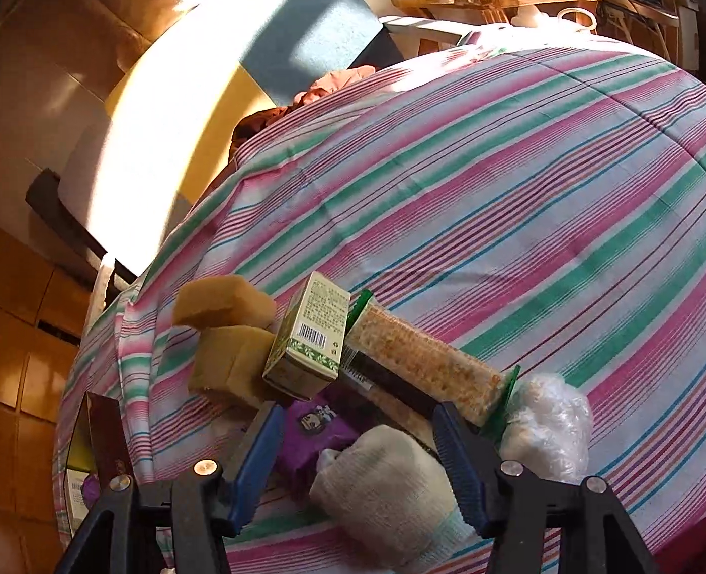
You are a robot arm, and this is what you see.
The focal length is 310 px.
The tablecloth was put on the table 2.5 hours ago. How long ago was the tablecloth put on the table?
2.5 hours ago
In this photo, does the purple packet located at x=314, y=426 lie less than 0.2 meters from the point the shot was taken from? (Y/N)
Y.
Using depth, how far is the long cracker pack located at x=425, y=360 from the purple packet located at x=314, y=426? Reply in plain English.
As the crow flies, the long cracker pack located at x=425, y=360 to the purple packet located at x=314, y=426 is 0.069 meters.
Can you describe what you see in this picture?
Your gripper is over a cloth-covered table holding a small carton, two yellowish-brown blocks, a purple packet, a long clear pack, a bundled pale cloth and a ball of clear plastic, with a sunlit floor beyond.
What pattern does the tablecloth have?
The tablecloth has stripes in pink, green, white and blue.
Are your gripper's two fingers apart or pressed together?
The two fingers are apart.
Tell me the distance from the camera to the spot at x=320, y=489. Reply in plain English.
Relative to the camera, the spot at x=320, y=489 sits at a depth of 0.119 meters.
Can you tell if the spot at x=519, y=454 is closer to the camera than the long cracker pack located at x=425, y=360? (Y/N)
Y.
